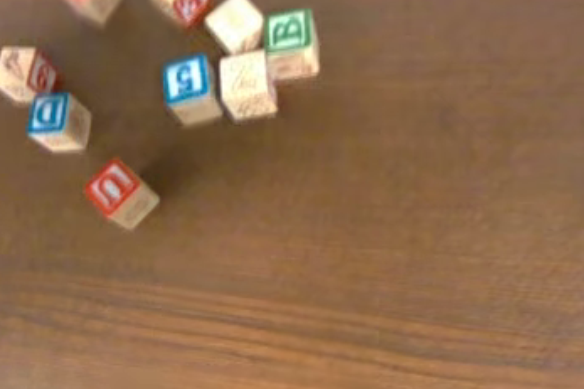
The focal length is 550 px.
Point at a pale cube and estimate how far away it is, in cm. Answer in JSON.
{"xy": [236, 21], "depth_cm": 35.9}
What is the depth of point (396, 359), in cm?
30.8
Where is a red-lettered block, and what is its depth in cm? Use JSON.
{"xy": [120, 192], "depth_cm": 34.7}
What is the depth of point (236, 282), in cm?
34.4
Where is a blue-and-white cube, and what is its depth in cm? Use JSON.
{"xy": [59, 122], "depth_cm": 37.4}
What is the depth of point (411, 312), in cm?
31.3
